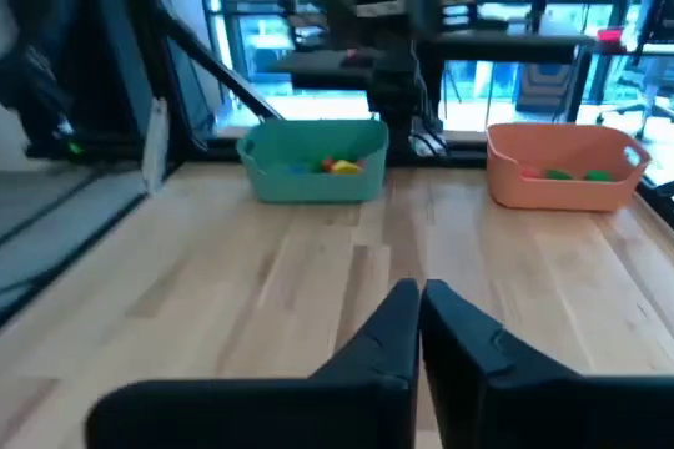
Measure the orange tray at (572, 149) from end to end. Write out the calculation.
True size ≈ 19.5 cm
Edge pixels: (487, 164), (644, 170)
Apparent size = sqrt((644 - 487)^2 + (170 - 164)^2) = 157 px
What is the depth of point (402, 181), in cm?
63.2
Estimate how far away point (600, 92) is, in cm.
317.2
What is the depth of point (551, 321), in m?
0.39
